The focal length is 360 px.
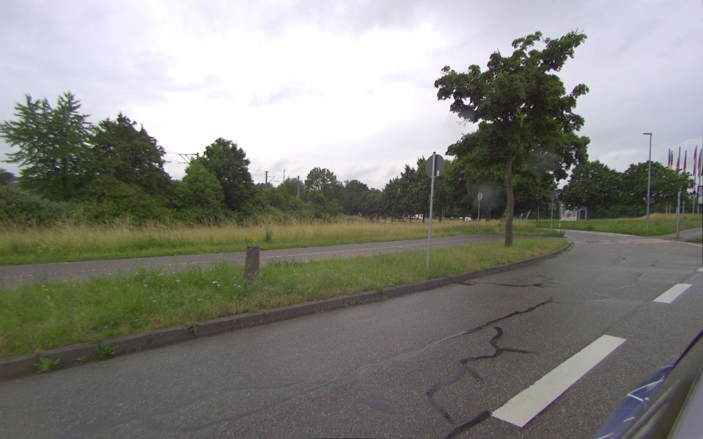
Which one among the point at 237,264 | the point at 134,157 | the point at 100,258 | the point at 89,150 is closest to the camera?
the point at 237,264

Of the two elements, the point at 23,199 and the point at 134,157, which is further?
the point at 134,157

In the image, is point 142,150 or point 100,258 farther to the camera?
point 142,150

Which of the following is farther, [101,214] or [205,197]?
[205,197]

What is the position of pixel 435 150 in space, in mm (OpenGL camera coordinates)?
(2216, 1553, -9123)

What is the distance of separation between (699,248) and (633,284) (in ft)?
44.4

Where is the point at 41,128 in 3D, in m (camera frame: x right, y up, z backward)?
(-25.24, 6.86, -30.01)

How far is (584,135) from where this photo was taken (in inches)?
1290

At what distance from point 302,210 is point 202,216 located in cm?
3185

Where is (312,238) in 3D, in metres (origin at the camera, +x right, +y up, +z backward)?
(-1.48, -0.98, -15.93)

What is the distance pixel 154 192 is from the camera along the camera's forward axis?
36178 mm

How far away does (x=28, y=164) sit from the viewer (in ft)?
100

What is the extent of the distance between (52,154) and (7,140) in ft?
16.1

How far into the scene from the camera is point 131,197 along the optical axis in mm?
32567

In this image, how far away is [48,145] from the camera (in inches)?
1210

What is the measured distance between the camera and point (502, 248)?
1326cm

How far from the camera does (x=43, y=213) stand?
25292 mm

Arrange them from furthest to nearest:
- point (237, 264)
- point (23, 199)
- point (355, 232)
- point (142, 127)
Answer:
point (142, 127), point (23, 199), point (355, 232), point (237, 264)

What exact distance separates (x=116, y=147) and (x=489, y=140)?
3349 centimetres

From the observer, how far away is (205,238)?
13.2 metres

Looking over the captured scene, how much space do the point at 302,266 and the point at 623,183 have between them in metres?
93.7

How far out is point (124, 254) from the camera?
987cm

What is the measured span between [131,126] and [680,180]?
318ft
